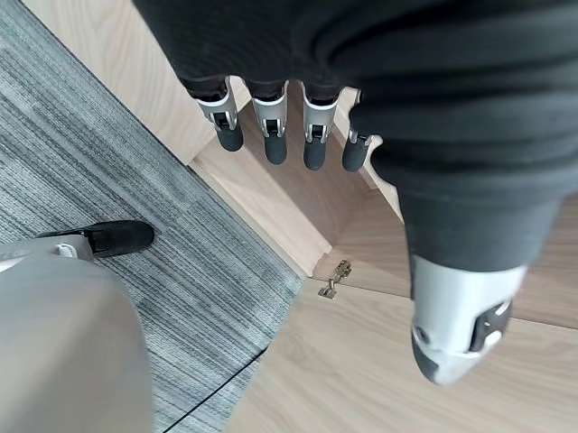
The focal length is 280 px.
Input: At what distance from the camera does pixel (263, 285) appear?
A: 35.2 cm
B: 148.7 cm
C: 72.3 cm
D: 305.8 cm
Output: C
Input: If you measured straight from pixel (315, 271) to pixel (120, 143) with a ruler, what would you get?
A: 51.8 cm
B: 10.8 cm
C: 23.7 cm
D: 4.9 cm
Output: A
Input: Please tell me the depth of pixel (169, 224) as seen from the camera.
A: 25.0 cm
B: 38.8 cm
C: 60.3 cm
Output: C
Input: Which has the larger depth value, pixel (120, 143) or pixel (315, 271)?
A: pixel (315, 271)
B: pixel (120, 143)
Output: A
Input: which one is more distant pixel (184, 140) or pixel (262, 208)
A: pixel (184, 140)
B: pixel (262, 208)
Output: B
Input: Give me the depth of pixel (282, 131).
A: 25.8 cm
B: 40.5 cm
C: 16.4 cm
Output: C
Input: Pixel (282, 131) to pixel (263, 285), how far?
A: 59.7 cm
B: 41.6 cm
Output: A
